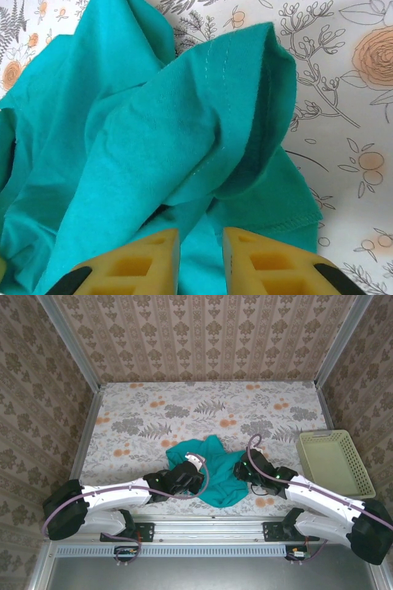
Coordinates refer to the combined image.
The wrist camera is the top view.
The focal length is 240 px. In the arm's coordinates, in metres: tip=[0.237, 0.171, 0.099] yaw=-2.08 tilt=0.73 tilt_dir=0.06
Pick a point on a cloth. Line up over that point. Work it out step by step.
Cloth: at (154, 136)
Spot straight below the gripper: (238, 221)
Error right in the picture: about -0.013 m
Error up in the picture: about 0.040 m
Picture right, in the arm's axes = (cos(yaw), sin(yaw)) = (cos(-2.08), sin(-2.08)) = (-0.487, -0.873)
Picture up, in the arm's axes = (-sin(yaw), cos(yaw)) = (0.873, -0.487)
Move = error right * picture right + error up * picture up = -0.013 * (-0.487, -0.873) + 0.040 * (0.873, -0.487) = (0.041, -0.008) m
Target = tip + move = (0.237, 0.171) + (0.041, -0.008) = (0.278, 0.163) m
Length of the move = sqrt(0.041^2 + (-0.008)^2) = 0.042 m
Lined up already (within 0.02 m)? 0.042 >= 0.02, so no
